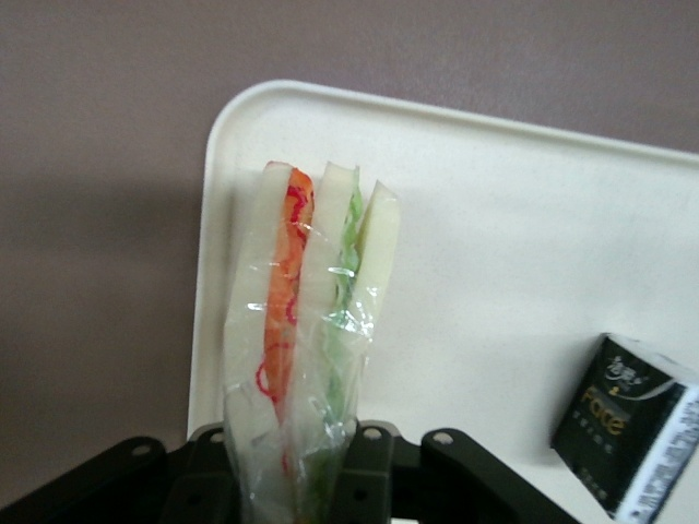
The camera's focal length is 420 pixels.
depth reading for the sandwich @ (305, 328) (centimeters) = 14.2
dist the tray @ (524, 250) to the small black-and-white packet @ (625, 437) (centimeters) = 9.4
the tray @ (524, 250) distance from viewpoint (centimeters) = 21.3
more distant of the point at (381, 395) / the point at (653, 432) = point at (381, 395)
est. distance the point at (584, 474) to the sandwich @ (305, 328) (centimeters) = 16.3
